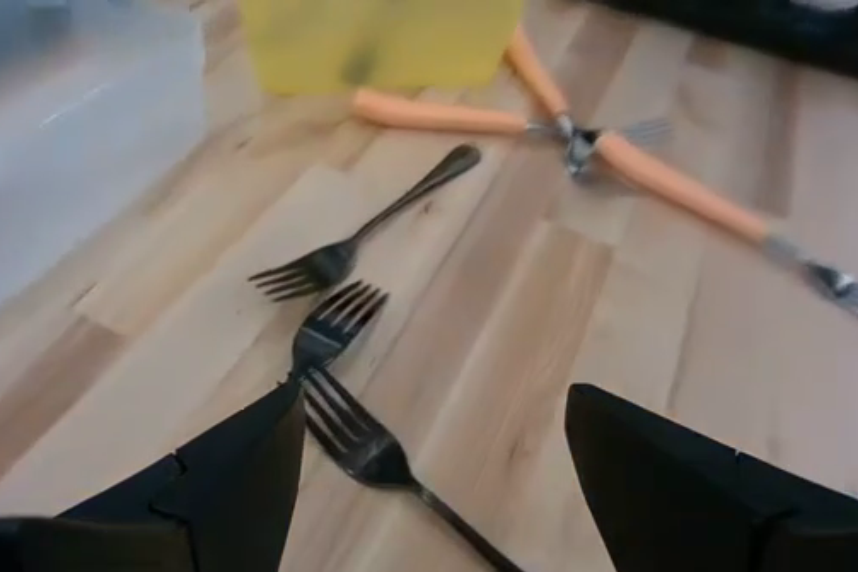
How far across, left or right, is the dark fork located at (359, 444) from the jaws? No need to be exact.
Left 2 centimeters.
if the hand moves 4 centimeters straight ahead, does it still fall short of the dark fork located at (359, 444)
Yes.
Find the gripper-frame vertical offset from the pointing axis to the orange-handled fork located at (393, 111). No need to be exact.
Up 6 centimeters.
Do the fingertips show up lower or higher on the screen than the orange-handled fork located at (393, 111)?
Lower.
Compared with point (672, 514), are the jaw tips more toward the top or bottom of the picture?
Top.
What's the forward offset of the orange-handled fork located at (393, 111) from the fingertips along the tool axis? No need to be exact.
27 centimeters.
